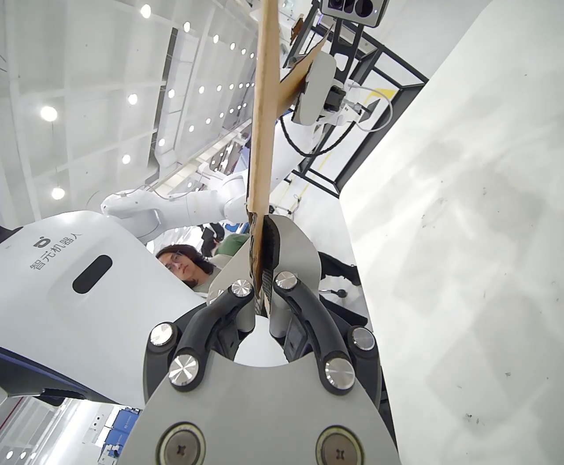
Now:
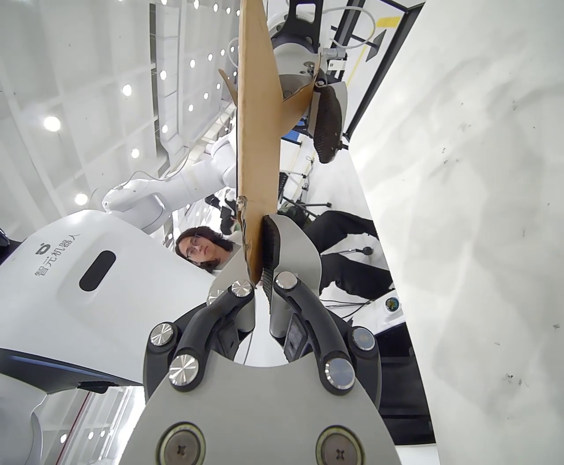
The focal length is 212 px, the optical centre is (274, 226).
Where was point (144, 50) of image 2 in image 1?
[158, 67]
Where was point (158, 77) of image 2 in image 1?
[166, 94]
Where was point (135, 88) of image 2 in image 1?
[140, 99]
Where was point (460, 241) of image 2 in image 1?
[432, 293]
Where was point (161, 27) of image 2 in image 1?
[180, 51]
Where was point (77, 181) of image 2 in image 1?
[58, 174]
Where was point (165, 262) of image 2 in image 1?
[157, 276]
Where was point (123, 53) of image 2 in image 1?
[138, 65]
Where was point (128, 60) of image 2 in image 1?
[141, 73]
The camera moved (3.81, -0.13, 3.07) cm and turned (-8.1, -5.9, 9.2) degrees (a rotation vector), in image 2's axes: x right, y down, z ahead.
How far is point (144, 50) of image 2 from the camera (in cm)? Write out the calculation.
In image 1: (158, 67)
Lens distortion: too large to triangulate
Depth: about 325.2 cm
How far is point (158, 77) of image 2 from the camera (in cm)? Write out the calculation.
In image 1: (166, 94)
Lens distortion: too large to triangulate
Depth: about 376.4 cm
